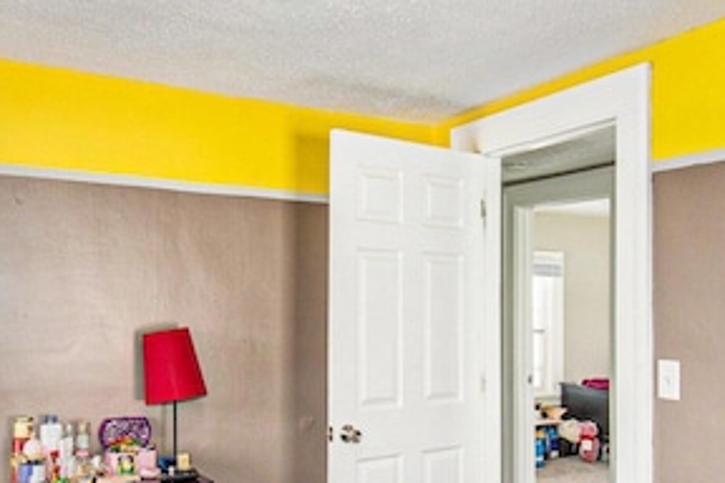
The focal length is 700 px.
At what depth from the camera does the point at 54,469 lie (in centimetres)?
252

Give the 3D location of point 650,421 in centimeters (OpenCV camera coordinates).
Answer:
(100, 64, 245)

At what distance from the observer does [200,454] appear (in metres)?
2.91

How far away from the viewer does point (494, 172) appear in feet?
11.0

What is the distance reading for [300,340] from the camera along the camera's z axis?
3227 millimetres

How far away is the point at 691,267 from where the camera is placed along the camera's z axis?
94.3 inches

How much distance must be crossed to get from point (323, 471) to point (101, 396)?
109cm

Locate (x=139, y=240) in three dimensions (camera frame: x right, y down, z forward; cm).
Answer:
(-94, 1, 289)

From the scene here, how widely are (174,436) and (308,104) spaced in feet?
5.27

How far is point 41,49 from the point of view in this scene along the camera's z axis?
102 inches

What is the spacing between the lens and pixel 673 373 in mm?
2418

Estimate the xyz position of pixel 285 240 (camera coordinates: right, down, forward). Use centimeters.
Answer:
(-36, 1, 324)

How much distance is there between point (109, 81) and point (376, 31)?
45.8 inches

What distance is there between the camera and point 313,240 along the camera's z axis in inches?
130

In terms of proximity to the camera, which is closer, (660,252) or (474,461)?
(660,252)

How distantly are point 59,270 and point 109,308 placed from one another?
0.80 feet

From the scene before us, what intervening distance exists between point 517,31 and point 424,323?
4.05 ft

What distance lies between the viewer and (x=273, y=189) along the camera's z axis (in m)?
3.22

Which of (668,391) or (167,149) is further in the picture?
(167,149)

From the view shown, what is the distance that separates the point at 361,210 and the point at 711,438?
1.53 m
